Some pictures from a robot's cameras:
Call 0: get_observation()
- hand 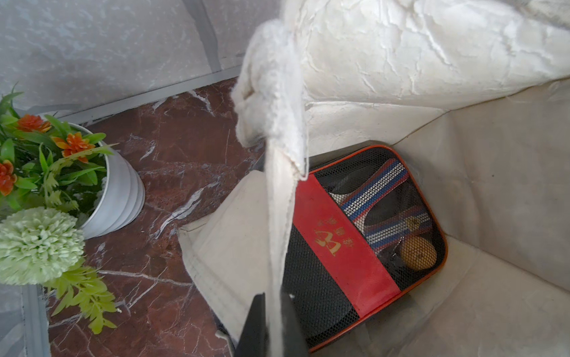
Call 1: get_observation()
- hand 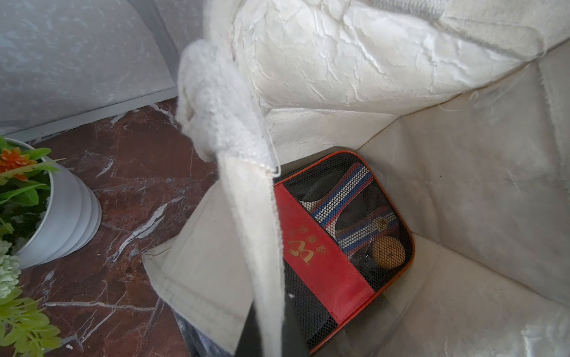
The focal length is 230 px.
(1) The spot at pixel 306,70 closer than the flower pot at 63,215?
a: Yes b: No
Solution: a
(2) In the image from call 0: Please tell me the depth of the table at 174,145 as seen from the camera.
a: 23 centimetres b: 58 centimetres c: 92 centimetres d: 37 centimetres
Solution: d
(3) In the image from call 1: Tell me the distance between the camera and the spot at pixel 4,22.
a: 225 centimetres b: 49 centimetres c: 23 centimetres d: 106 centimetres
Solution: c
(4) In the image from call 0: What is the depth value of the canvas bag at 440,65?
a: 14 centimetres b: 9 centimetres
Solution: a
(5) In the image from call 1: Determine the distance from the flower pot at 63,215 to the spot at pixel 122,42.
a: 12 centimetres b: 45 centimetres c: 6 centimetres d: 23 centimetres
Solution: d
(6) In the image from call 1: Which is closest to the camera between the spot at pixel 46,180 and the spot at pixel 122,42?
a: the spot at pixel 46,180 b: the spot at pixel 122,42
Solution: a
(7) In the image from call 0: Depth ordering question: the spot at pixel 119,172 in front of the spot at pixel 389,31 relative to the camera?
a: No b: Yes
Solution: a
